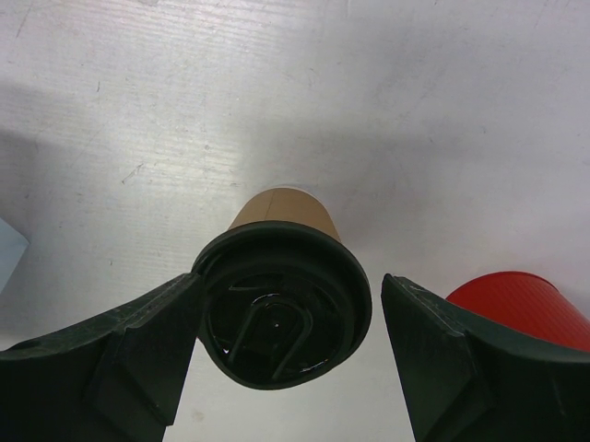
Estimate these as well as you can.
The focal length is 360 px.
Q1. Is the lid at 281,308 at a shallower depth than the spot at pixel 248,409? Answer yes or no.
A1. yes

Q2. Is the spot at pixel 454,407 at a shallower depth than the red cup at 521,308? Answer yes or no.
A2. yes

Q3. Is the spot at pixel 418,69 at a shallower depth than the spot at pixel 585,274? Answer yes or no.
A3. yes

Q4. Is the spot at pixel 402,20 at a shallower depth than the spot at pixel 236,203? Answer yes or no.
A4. yes

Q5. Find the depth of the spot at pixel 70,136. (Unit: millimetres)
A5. ~226 mm

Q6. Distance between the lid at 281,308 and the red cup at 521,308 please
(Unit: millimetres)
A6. ~172 mm

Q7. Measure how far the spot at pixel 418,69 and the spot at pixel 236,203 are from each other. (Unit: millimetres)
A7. ~139 mm

